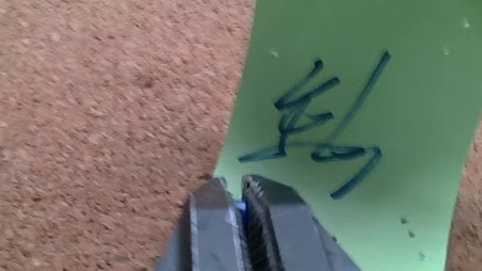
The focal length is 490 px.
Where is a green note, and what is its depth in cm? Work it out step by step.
Pixel: (375, 57)
Edges: (237, 96), (465, 158)
Apparent size = √((465 - 237)² + (158 - 96)²) = 236 px
Real size ≈ 5.1 cm
Distance from the camera = focal length · real size / apparent size = 490 · 5.1 / 236 = 10.6 cm
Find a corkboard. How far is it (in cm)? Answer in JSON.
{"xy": [12, 79], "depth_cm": 13.9}
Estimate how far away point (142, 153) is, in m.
0.120
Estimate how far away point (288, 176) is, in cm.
10.9
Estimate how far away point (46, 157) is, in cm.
12.1
